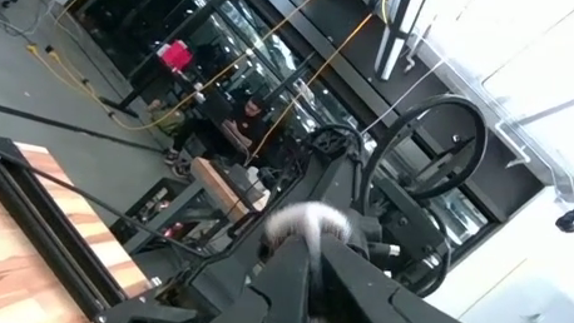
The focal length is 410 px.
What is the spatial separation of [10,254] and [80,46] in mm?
5251

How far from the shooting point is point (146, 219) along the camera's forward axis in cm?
237.4

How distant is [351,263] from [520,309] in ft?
14.507

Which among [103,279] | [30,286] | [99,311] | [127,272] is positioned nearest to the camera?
[30,286]

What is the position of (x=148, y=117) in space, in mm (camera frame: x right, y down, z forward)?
(-1622, -516, 4747)

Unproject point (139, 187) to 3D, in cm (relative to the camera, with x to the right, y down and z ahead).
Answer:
(-124.2, 21.9, 338.2)

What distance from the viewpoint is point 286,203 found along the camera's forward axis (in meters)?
0.528

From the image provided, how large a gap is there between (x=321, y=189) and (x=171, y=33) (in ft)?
15.715

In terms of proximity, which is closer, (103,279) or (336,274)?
(336,274)

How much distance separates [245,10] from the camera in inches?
184.11

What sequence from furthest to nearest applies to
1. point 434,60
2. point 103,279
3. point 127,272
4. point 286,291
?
1. point 434,60
2. point 127,272
3. point 103,279
4. point 286,291

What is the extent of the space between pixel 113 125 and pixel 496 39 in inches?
141.26

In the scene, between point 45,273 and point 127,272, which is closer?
point 45,273

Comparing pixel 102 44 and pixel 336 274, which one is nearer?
pixel 336 274

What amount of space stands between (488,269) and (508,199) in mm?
777

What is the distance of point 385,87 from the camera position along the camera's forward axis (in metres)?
4.461

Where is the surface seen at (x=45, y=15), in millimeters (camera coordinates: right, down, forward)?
(-2859, -1727, 4806)

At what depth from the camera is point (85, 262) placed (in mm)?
562

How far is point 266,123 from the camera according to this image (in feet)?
14.264

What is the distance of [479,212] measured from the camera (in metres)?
4.167

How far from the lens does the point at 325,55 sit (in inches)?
180.18

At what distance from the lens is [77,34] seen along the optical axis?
5008mm

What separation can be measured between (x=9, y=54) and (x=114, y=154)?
1.115 m
